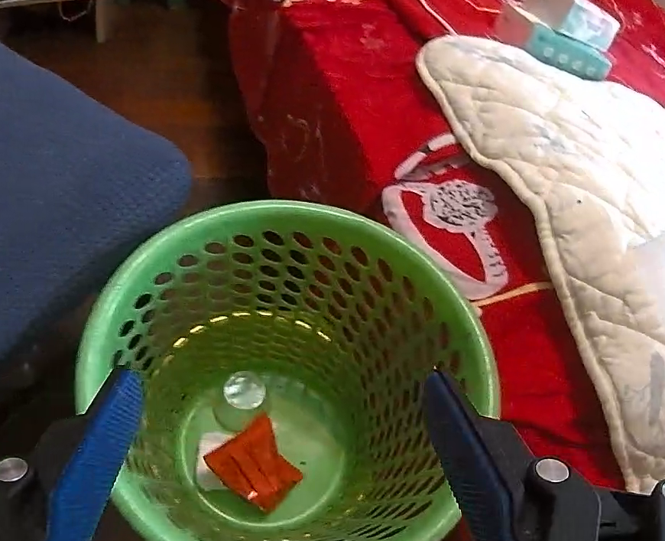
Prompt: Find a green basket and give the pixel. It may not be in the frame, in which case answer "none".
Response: column 141, row 308

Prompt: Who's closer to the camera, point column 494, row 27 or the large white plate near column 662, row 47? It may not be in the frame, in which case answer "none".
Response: none

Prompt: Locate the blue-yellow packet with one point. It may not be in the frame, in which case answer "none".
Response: none

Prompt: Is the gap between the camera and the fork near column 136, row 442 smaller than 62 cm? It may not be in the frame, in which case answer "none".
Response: none

